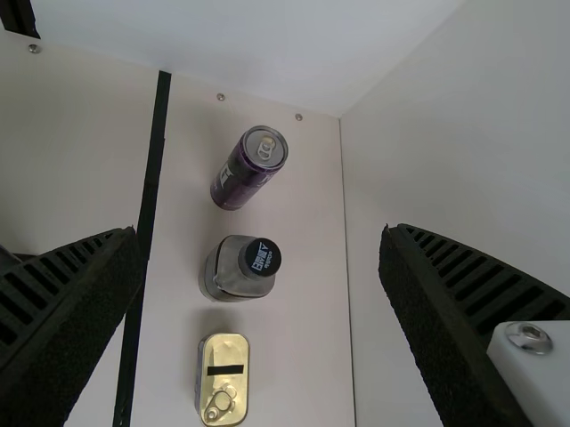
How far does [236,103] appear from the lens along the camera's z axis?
0.575 meters

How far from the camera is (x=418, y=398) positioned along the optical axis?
1.347 ft

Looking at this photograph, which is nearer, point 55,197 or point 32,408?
point 32,408

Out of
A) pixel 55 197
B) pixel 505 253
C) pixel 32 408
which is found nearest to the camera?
pixel 32 408

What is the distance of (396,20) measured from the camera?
45.3 centimetres

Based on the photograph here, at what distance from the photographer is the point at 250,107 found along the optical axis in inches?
23.00

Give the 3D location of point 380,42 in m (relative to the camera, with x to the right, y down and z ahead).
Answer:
(0.134, -0.241, 0.490)

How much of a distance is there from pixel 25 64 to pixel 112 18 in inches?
5.21

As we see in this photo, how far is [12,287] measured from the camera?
0.076m

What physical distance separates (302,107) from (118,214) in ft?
1.181

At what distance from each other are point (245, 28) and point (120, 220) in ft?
0.993

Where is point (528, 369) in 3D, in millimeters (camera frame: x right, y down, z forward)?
(39, 25, 55)

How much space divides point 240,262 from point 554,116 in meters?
0.317

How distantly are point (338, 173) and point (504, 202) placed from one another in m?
0.308

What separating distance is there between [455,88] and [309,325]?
1.215ft

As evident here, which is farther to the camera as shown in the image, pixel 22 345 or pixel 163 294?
pixel 163 294

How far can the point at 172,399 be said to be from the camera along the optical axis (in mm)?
413

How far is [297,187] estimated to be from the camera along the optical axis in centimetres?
57.5

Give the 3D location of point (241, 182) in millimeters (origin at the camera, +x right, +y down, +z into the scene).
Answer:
(-53, -36, 422)

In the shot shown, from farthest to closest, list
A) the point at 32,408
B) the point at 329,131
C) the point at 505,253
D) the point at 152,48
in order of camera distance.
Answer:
the point at 329,131
the point at 152,48
the point at 505,253
the point at 32,408

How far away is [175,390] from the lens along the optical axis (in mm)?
418

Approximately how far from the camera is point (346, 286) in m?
0.560

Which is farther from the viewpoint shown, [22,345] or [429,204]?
[429,204]
